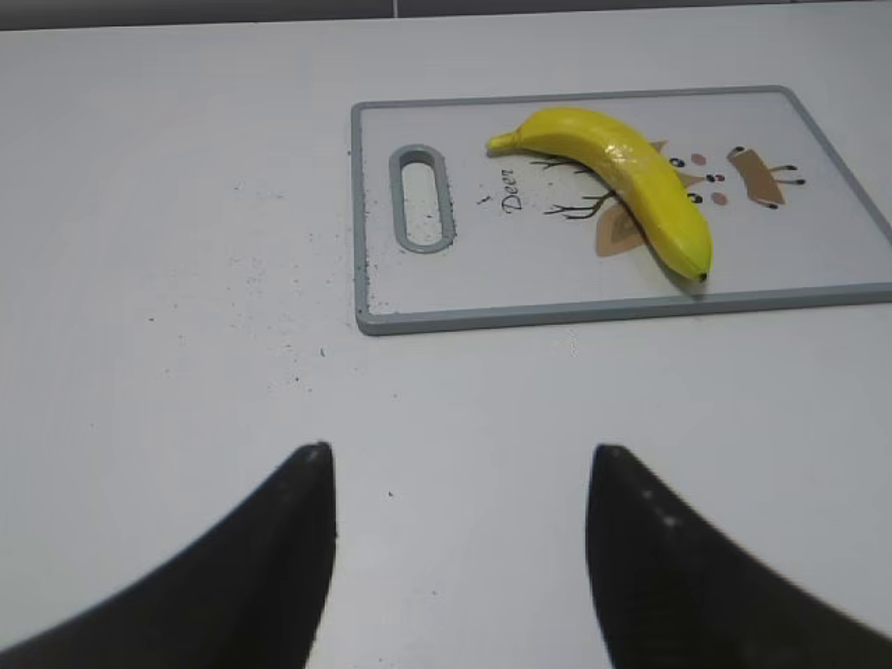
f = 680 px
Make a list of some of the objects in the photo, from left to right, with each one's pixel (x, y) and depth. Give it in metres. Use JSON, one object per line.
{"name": "gray cutting board", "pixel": [538, 240], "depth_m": 0.458}
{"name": "yellow banana", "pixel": [632, 167], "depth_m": 0.460}

